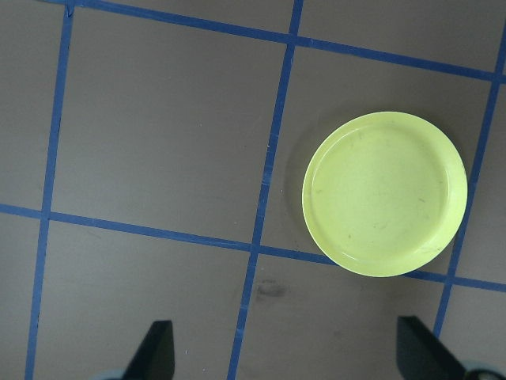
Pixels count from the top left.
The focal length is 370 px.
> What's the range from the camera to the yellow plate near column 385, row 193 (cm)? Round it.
41
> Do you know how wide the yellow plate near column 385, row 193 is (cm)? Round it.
18
